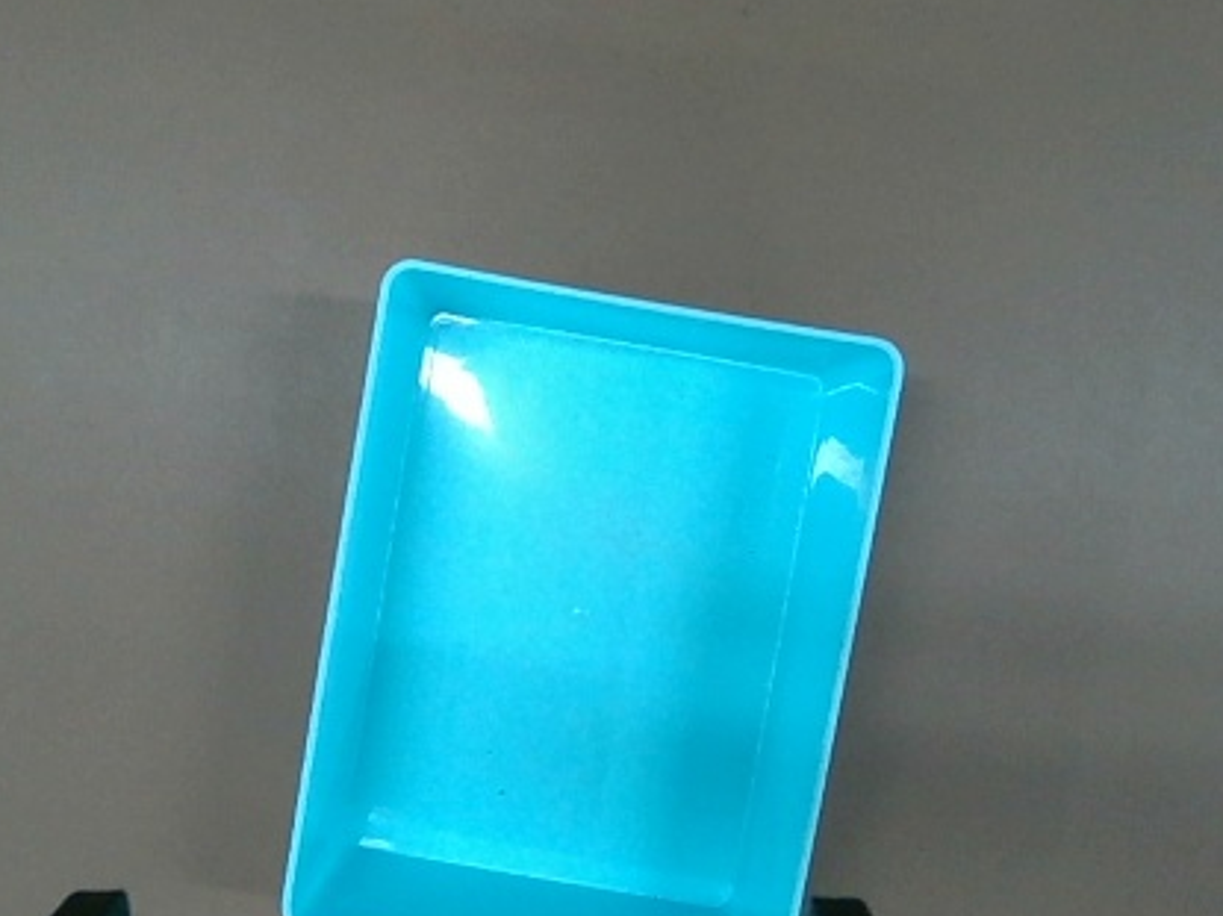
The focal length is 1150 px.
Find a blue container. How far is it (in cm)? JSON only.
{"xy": [605, 534], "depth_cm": 62.7}
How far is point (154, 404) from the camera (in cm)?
62.2
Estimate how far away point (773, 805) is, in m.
0.596
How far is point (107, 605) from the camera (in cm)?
63.0
